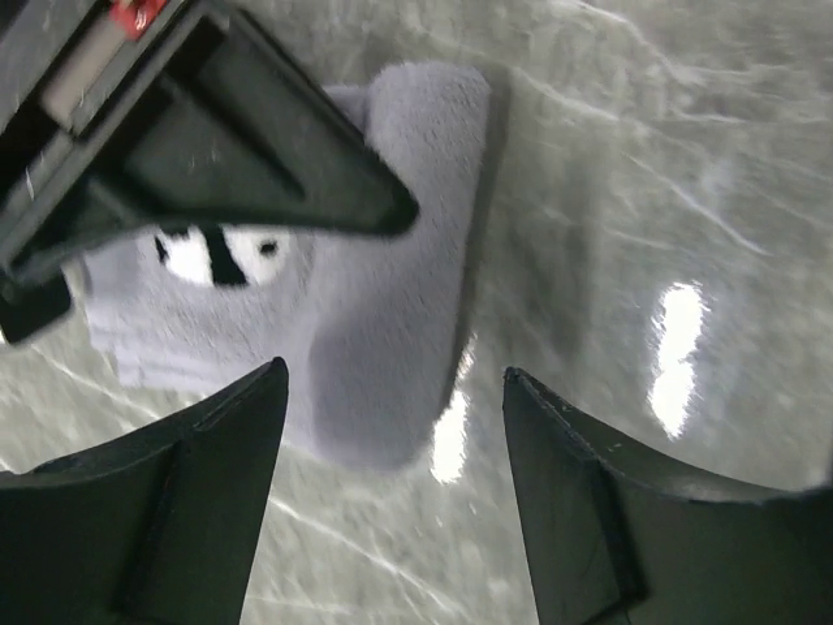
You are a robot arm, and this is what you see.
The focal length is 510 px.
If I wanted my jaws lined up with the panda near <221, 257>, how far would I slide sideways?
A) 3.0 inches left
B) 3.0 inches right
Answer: A
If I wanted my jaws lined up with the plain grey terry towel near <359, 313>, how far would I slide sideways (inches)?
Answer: 0.5 inches left
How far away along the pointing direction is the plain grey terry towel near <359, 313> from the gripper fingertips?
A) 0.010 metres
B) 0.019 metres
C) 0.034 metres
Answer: C
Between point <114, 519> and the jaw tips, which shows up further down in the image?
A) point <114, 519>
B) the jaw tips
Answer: A
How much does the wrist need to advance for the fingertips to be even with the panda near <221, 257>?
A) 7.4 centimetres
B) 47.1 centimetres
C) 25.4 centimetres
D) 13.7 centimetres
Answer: A
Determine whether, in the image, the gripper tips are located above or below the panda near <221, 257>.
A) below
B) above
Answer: A
